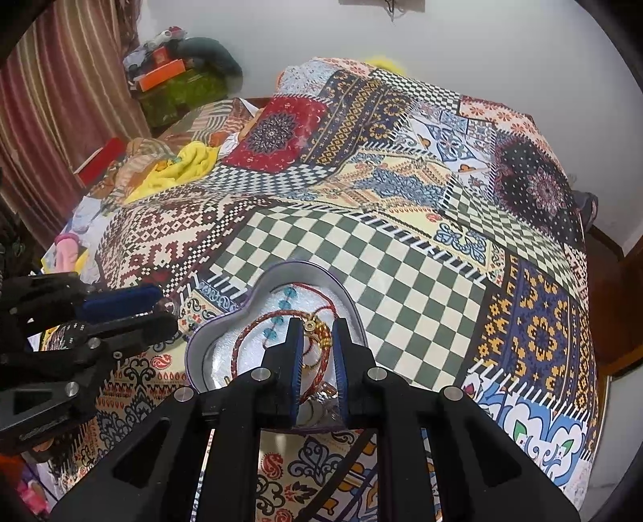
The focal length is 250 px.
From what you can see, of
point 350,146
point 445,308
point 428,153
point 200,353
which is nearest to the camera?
point 200,353

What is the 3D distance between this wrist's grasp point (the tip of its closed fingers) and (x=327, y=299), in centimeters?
2.4

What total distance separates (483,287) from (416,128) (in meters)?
0.351

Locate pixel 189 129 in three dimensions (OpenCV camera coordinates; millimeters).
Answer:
(-512, -562, 825)

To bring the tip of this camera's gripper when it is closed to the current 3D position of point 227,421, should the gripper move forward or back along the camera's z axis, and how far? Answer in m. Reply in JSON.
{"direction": "back", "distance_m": 0.073}

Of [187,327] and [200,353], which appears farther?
[187,327]

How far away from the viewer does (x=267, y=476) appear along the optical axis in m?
0.103

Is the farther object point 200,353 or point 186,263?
point 186,263

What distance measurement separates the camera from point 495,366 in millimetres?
132

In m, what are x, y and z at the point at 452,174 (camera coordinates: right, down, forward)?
(0.207, -0.135, 0.310)

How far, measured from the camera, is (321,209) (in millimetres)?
214

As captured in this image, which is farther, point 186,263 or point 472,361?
point 186,263

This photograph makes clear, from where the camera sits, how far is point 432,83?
0.878 m

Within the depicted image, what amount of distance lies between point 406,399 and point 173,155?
94.2 cm

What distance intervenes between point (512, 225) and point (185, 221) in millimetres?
401

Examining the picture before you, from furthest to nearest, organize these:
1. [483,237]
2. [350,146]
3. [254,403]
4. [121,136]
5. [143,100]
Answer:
[121,136] > [143,100] > [350,146] > [483,237] > [254,403]

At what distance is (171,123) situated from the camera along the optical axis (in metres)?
1.181

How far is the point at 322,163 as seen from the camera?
15.77 inches

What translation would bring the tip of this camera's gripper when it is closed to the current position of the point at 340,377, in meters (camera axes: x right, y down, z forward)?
(0.009, 0.004, -0.046)

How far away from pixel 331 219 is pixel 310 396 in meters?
0.136

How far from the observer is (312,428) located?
0.325 feet

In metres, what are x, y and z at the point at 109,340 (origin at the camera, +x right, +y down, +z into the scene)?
(-0.096, 0.035, 0.084)

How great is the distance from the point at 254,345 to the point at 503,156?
1.833ft

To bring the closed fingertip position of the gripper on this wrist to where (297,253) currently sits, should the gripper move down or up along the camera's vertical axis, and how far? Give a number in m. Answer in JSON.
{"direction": "up", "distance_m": 0.046}

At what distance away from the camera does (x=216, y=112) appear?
817 mm

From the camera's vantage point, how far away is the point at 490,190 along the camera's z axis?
1.123 feet

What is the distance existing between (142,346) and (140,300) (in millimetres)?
34
